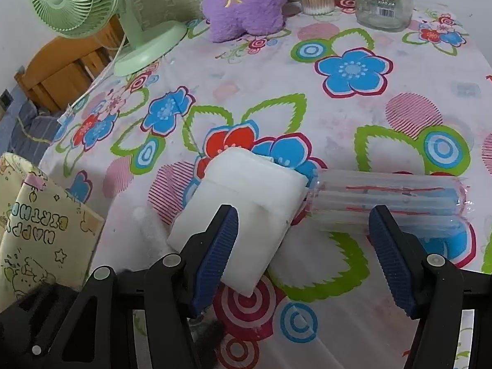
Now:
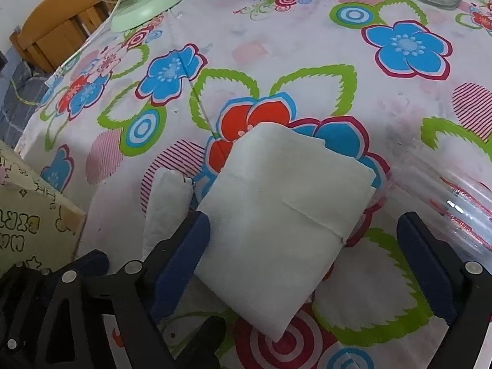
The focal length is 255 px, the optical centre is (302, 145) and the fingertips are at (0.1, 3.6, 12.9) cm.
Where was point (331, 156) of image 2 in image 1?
[275, 167]
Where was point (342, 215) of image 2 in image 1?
[286, 205]
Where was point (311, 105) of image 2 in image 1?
[270, 127]
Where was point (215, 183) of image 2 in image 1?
[198, 189]
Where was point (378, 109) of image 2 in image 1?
[320, 125]
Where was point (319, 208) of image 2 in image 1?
[270, 201]
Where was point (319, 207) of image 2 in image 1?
[270, 201]
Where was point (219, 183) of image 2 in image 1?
[201, 189]
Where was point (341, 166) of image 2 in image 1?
[283, 173]
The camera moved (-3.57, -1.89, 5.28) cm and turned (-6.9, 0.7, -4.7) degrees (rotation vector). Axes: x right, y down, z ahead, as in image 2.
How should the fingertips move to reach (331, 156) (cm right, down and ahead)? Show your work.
Same point in image 1: (275, 167)
Lens distortion: small
Without the rotation = (275, 167) rotated by (6.9, -0.7, 4.7) degrees = (271, 134)
Shift in x = 271 − 331 = -60 px
Pixels from centre = 271 − 302 = -31 px
Depth = (focal length × move right − pixels from centre × move ahead) / shift = (255 × (-3.57) − (-31) × 5.28) / (-60) = (-910.35 − (-163.68)) / (-60) = -746.67 / (-60) = 12.4 cm
Right of the camera = (x − centre x) × depth / focal length = (331 − 302) × 12.4 / 255 = 1.4 cm
Down from the camera = (y − centre y) × depth / focal length = (156 − 145) × 12.4 / 255 = 0.5 cm
From the fingertips = (right, down, depth) − fingertips = (1.4, 0.5, 12.4) − (0.1, 3.6, 12.9) = (1.3, -3.1, -0.5) cm
Between the fingers? no
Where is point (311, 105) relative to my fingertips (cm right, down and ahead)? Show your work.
Same point in image 1: (270, 127)
Lens distortion: small
Without the rotation = (270, 127) rotated by (6.9, -0.7, 4.7) degrees = (269, 93)
Shift in x = 269 − 311 = -42 px
Pixels from centre = 269 − 302 = -33 px
Depth = (focal length × move right − pixels from centre × move ahead) / shift = (255 × (-3.57) − (-33) × 5.28) / (-42) = (-910.35 − (-174.24)) / (-42) = -736.11 / (-42) = 17.5 cm
Right of the camera = (x − centre x) × depth / focal length = (311 − 302) × 17.5 / 255 = 0.6 cm
Down from the camera = (y − centre y) × depth / focal length = (105 − 145) × 17.5 / 255 = -2.7 cm
From the fingertips = (right, down, depth) − fingertips = (0.6, -2.7, 17.5) − (0.1, 3.6, 12.9) = (0.5, -6.3, 4.6) cm
Between the fingers? no
